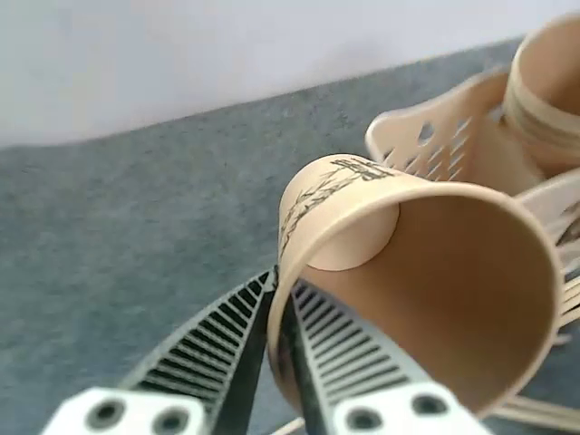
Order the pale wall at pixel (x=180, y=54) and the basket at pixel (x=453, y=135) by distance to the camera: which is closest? Of the pale wall at pixel (x=180, y=54) and the basket at pixel (x=453, y=135), the lower depth value goes to the basket.
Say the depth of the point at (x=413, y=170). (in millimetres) In this image, the depth of the point at (x=413, y=170) is roughly 267 millimetres.
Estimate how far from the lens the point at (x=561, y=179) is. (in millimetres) Seen from the camera, the point at (x=561, y=179) lies at a depth of 182 millimetres.
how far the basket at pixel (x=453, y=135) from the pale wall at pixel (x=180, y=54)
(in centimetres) From the basket at pixel (x=453, y=135) to the pale wall at pixel (x=180, y=54) it is 32.1 centimetres.
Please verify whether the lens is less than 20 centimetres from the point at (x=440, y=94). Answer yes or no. no
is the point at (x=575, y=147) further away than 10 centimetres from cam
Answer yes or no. yes
